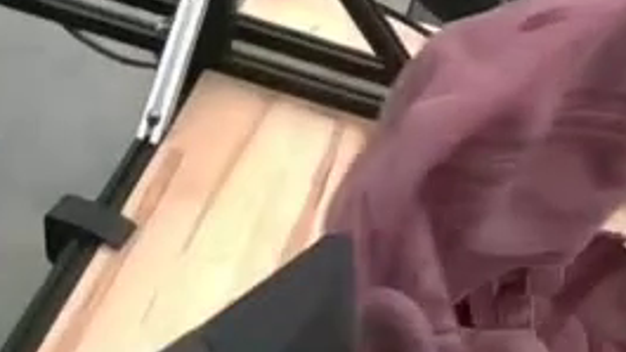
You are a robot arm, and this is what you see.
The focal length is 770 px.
Camera distance of the surface at (x=452, y=46)? Report lengths in centimetres. -> 15.7 centimetres
Report the depth value at the surface at (x=135, y=157). Report lengths in centimetres. -> 65.2 centimetres
What's the camera's distance to the surface at (x=74, y=320)? Report lengths in centimetres. -> 54.9 centimetres
Distance from the surface at (x=464, y=168) to the surface at (x=15, y=138)? Report lengths in centimetres. -> 166.9 centimetres
Kindly provide the distance between the surface at (x=109, y=119) and the surface at (x=135, y=157). Report lengths in centimetres. -> 115.9 centimetres
Camera-to-surface at (x=55, y=157) range? Report lengths in centimetres. -> 167.1 centimetres
Find the distance between the surface at (x=464, y=168) and the camera. Report lengths in centimetres. -> 14.7 centimetres
Does the surface at (x=109, y=119) sit beyond the 300 centimetres mark from the camera? Reply YES or NO. -> NO
